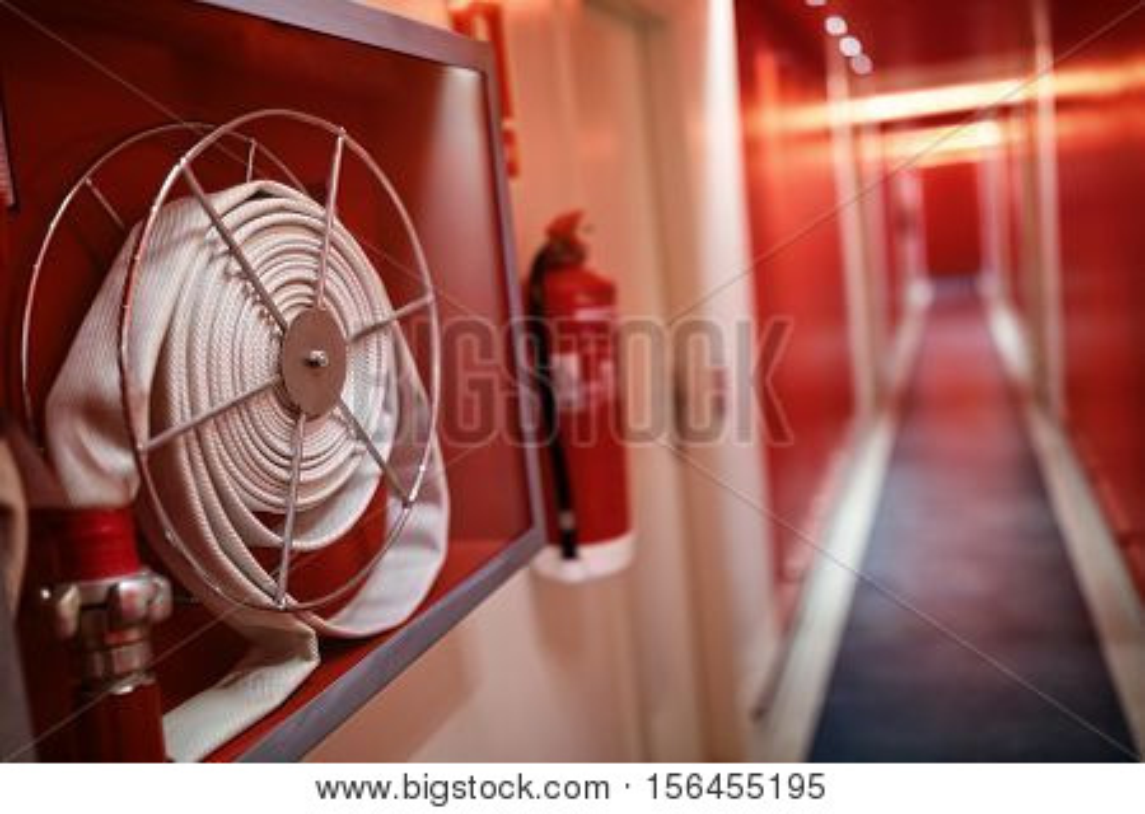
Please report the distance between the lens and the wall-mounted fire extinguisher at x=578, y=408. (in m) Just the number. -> 2.23
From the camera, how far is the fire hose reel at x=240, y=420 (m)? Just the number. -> 1.51
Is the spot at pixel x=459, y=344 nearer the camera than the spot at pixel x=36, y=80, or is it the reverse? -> spot at pixel x=36, y=80
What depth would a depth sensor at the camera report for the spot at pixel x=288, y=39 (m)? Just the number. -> 1.62
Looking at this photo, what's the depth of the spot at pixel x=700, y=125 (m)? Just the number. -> 2.54
